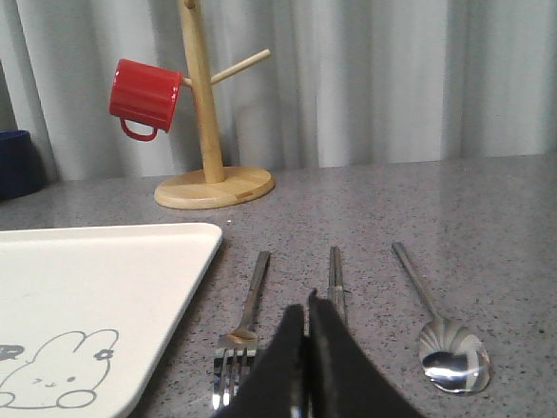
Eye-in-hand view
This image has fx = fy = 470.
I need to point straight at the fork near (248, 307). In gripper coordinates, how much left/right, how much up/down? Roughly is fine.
4cm left, then 11cm down.

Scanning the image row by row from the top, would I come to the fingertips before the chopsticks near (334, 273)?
No.

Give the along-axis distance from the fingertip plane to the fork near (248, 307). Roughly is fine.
About 18cm.

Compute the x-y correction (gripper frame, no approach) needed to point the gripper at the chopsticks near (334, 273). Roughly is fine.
2cm right, then 10cm down.

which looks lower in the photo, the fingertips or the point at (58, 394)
The point at (58, 394).

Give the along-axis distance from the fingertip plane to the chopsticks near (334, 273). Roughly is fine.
About 23cm.

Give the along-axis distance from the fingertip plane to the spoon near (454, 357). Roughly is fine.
About 11cm.

